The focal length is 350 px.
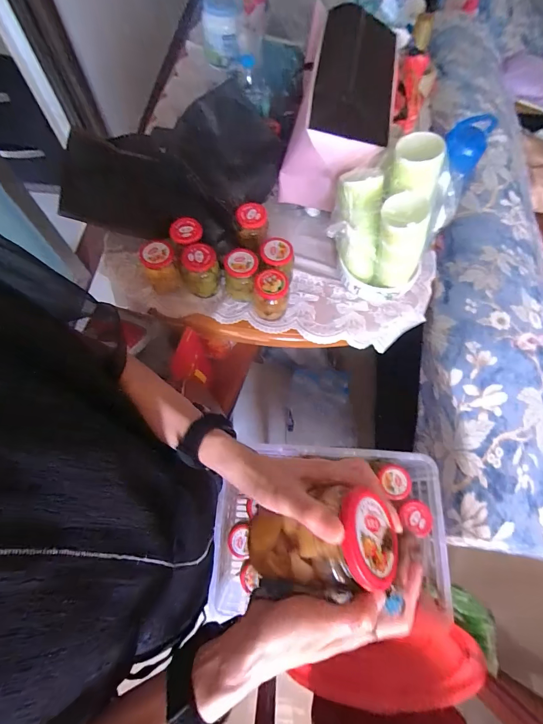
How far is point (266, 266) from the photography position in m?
0.768

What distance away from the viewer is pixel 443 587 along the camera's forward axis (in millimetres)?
708

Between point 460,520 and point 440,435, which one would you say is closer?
point 460,520

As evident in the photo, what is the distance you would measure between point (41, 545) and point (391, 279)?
0.739m

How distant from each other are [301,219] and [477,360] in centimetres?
57.6

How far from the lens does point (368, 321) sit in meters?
0.840

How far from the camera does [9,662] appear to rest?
7.17 inches

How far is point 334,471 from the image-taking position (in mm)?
314

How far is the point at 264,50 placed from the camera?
94.7 centimetres

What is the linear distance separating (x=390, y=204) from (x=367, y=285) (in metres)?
0.186

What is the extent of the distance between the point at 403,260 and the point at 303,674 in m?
0.778

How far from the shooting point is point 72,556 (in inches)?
8.69

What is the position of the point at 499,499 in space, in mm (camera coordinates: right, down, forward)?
(477, 288, 730)

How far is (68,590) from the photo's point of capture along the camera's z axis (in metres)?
0.216

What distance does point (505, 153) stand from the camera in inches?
40.26

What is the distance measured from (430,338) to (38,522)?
0.848m

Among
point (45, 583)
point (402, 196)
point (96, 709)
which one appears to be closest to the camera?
point (45, 583)

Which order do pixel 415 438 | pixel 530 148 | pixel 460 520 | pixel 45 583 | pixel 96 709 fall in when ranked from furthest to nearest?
pixel 530 148
pixel 415 438
pixel 460 520
pixel 96 709
pixel 45 583

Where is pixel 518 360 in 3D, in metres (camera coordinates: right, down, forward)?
(0.543, -0.002, 0.765)

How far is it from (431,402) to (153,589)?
75.7 centimetres

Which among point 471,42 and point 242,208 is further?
point 471,42

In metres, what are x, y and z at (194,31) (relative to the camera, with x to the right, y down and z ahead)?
(-0.292, -1.251, 1.317)

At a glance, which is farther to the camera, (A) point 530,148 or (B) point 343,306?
(A) point 530,148
